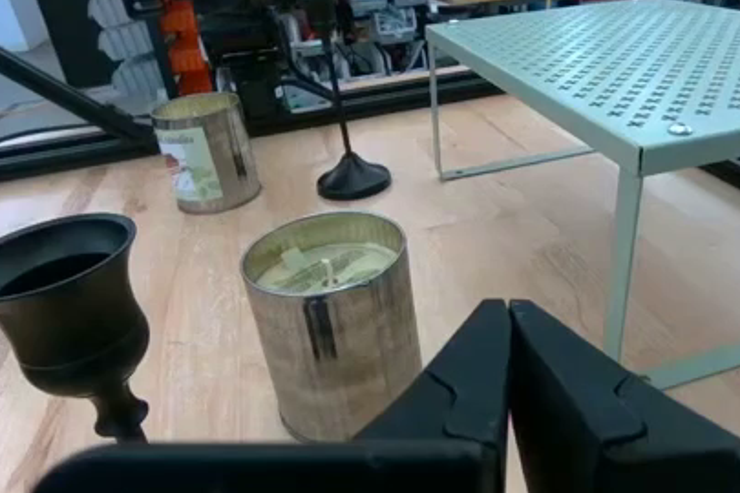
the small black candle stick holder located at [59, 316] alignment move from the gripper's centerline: 3.2 inches left, then 0.0 inches up.
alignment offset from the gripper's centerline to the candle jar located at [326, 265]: 2.7 inches left, then 2.6 inches down.
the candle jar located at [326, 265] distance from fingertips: 7.6 inches.
